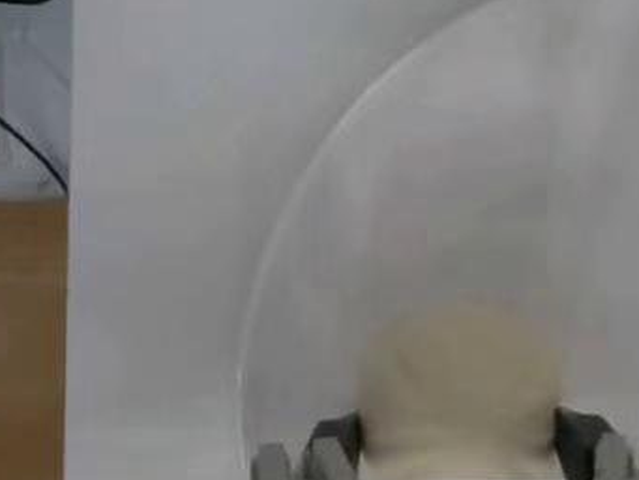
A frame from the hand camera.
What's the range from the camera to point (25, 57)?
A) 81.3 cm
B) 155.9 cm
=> A
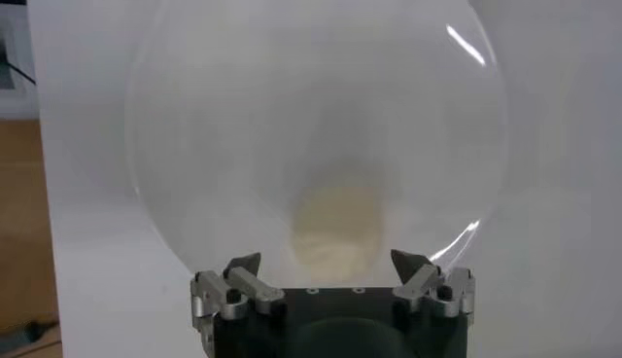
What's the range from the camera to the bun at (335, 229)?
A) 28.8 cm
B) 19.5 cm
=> A
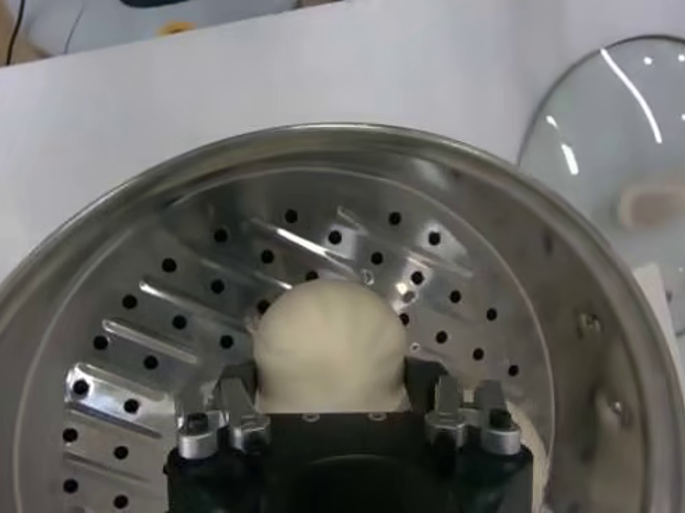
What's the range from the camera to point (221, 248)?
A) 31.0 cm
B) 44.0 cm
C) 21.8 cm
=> C
